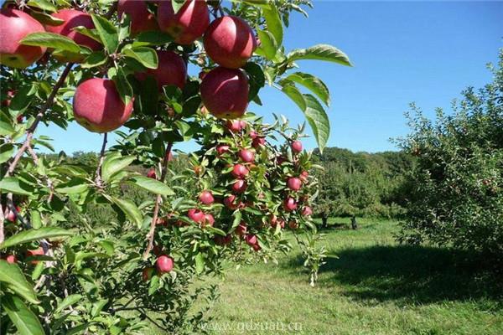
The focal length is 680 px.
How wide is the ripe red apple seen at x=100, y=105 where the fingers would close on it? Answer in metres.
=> Probably around 0.073 metres.
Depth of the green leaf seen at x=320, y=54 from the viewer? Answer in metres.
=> It's about 0.881 metres away.
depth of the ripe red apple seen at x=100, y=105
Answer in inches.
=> I'd estimate 33.7 inches.
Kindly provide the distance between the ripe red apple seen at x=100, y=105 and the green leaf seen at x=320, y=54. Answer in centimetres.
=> Estimated: 29.1 centimetres.
